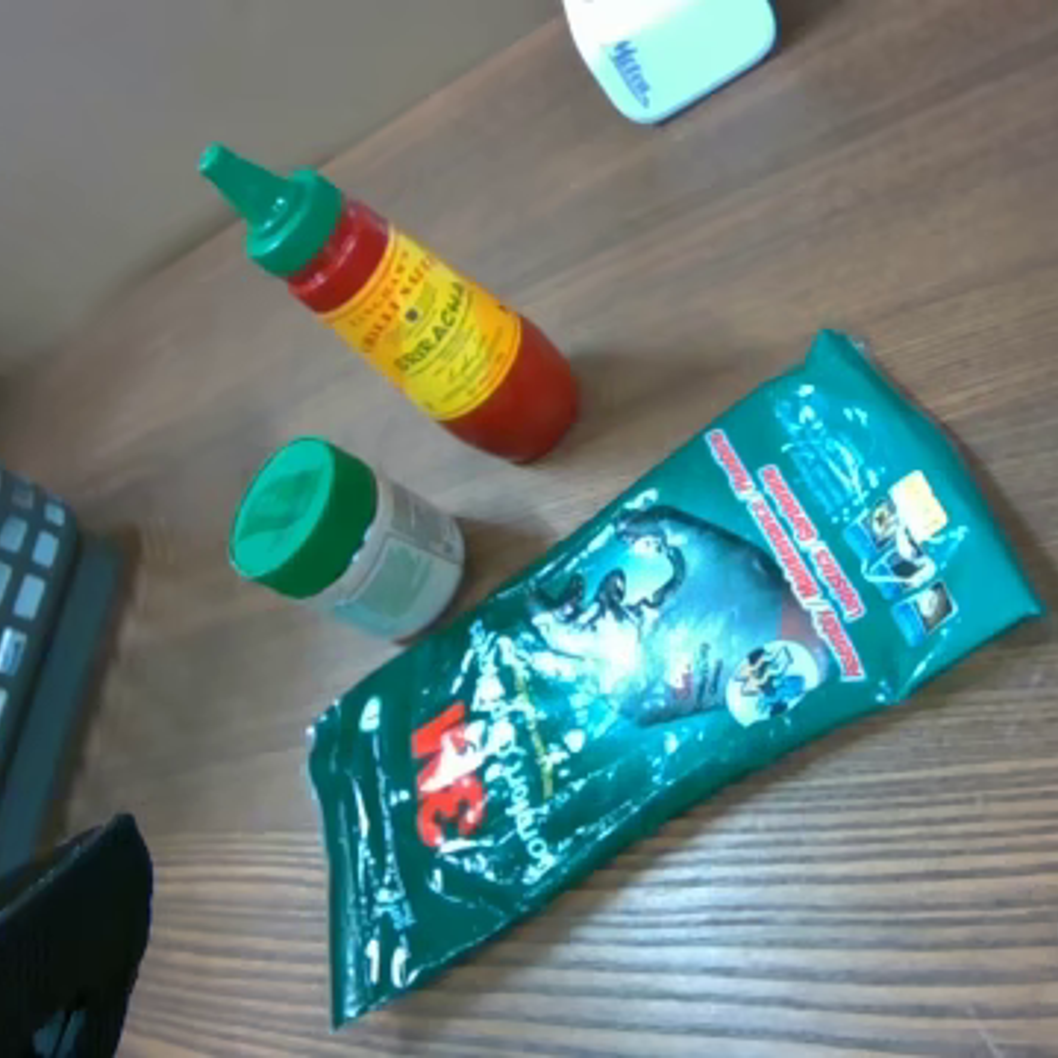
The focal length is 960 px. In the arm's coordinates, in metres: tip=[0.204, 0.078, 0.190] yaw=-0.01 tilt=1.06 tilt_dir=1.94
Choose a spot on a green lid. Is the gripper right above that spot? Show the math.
Green lid: at (307, 509)
Spot straight below the gripper: (1046, 991)
Gap right in the picture: about -0.227 m
Gap up in the picture: about 0.177 m
Picture right, in the arm's axes = (cos(yaw), sin(yaw)) = (cos(-0.01), sin(-0.01)) = (1.000, -0.010)
Picture up, in the arm's axes = (-sin(yaw), cos(yaw)) = (0.010, 1.000)
Move = gap right * picture right + gap up * picture up = -0.227 * (1.000, -0.010) + 0.177 * (0.010, 1.000) = (-0.225, 0.179) m
Target = tip + move = (0.204, 0.078) + (-0.225, 0.179) = (-0.021, 0.257) m
Length of the move = sqrt((-0.225)^2 + 0.179^2) = 0.288 m
Lined up (within 0.02 m)? 0.288 >= 0.02, so no
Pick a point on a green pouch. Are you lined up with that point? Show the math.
Green pouch: at (789, 577)
Spot straight below the gripper: (1046, 991)
Gap right in the picture: about -0.053 m
Gap up in the picture: about 0.126 m
Picture right, in the arm's axes = (cos(yaw), sin(yaw)) = (cos(-0.01), sin(-0.01)) = (1.000, -0.010)
Picture up, in the arm's axes = (-sin(yaw), cos(yaw)) = (0.010, 1.000)
Move = gap right * picture right + gap up * picture up = -0.053 * (1.000, -0.010) + 0.126 * (0.010, 1.000) = (-0.052, 0.127) m
Target = tip + move = (0.204, 0.078) + (-0.052, 0.127) = (0.152, 0.205) m
Length of the move = sqrt((-0.052)^2 + 0.127^2) = 0.137 m
Lined up (within 0.02 m)? 0.137 >= 0.02, so no
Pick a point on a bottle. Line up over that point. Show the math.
Bottle: at (477, 365)
Spot straight below the gripper: (1046, 991)
Gap right in the picture: about -0.160 m
Gap up in the picture: about 0.233 m
Picture right, in the arm's axes = (cos(yaw), sin(yaw)) = (cos(-0.01), sin(-0.01)) = (1.000, -0.010)
Picture up, in the arm's axes = (-sin(yaw), cos(yaw)) = (0.010, 1.000)
Move = gap right * picture right + gap up * picture up = -0.160 * (1.000, -0.010) + 0.233 * (0.010, 1.000) = (-0.158, 0.235) m
Target = tip + move = (0.204, 0.078) + (-0.158, 0.235) = (0.046, 0.313) m
Length of the move = sqrt((-0.158)^2 + 0.235^2) = 0.283 m
Lined up to begin with (within 0.02 m)? 0.283 >= 0.02, so no
